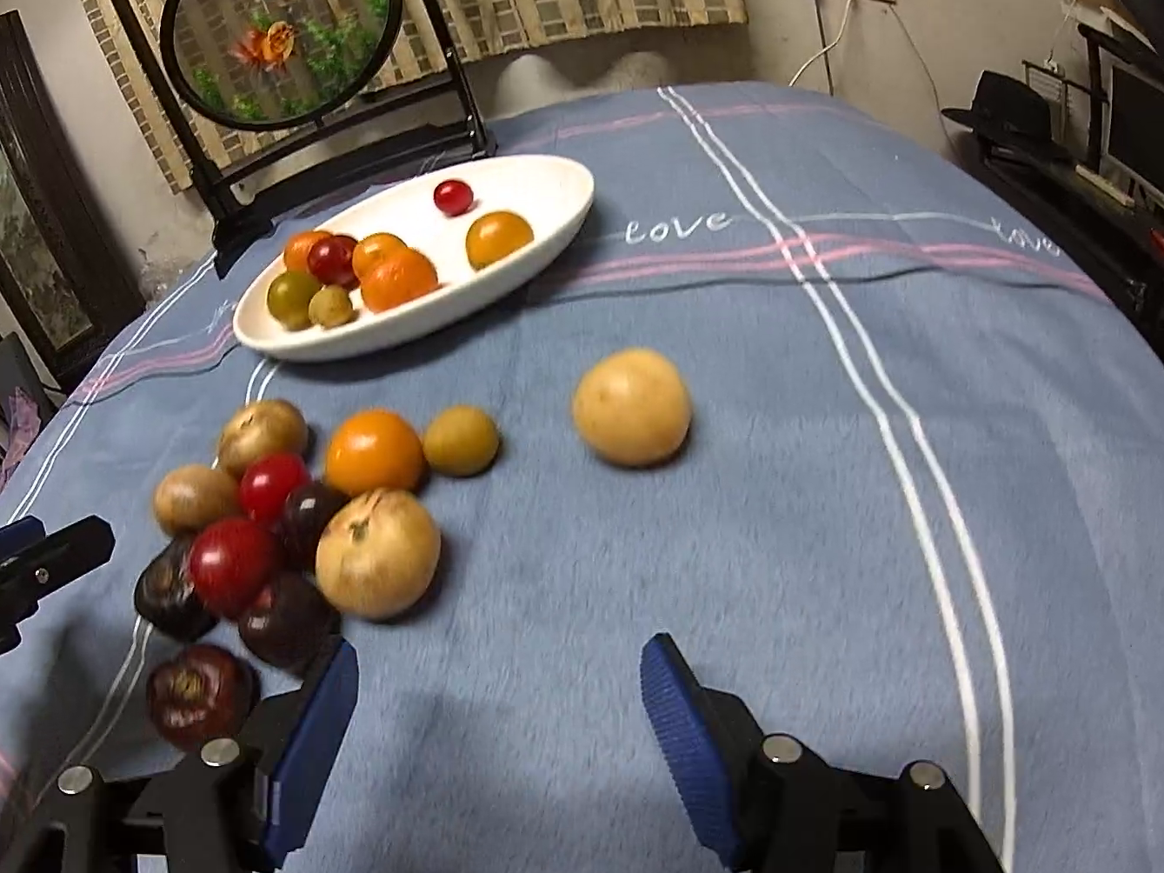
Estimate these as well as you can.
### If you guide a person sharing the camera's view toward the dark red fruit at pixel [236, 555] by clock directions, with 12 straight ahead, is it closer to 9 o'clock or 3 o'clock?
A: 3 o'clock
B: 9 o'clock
B

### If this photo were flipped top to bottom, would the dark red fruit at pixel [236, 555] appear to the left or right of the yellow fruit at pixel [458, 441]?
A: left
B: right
A

